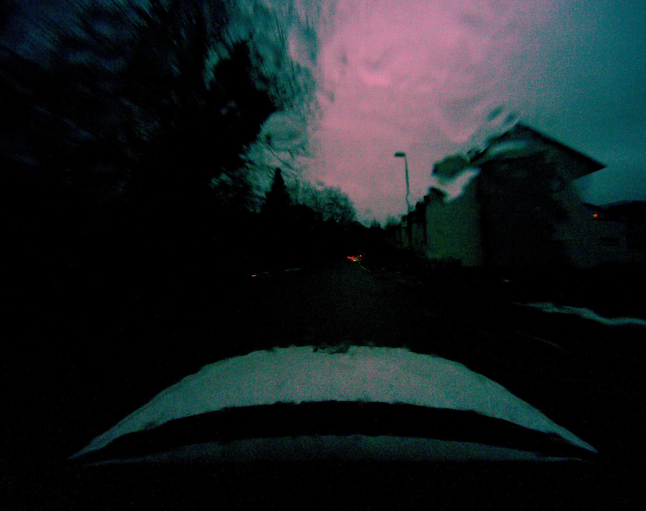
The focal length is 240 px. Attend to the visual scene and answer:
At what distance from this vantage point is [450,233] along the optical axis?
18147 millimetres

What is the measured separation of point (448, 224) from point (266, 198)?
13422 millimetres

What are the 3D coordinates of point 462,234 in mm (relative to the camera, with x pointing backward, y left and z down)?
(-18007, -10084, -1408)

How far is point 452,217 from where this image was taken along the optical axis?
18.2m

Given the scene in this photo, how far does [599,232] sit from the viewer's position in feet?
54.7

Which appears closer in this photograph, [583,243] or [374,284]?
[374,284]

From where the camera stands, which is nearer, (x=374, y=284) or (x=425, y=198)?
(x=374, y=284)

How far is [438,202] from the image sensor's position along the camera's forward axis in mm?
18391

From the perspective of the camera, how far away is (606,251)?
1654 centimetres

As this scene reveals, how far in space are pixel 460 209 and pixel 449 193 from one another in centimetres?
142

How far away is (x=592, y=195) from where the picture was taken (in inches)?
659

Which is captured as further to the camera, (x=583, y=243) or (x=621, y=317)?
(x=583, y=243)

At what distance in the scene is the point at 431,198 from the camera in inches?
726

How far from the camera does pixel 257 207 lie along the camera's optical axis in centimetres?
1448

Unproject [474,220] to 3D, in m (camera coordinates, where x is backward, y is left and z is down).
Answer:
(-17.94, -10.92, -2.45)

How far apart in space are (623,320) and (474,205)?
49.9 ft

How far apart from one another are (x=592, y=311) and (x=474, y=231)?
1411 centimetres

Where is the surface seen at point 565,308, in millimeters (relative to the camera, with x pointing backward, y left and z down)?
(-5612, -5530, 1236)

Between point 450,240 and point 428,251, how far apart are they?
1802mm

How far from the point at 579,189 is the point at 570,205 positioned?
4.14ft

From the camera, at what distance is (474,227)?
17.9 m

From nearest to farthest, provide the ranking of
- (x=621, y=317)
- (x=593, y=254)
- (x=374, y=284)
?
(x=621, y=317), (x=374, y=284), (x=593, y=254)

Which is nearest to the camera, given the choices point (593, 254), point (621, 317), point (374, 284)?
point (621, 317)
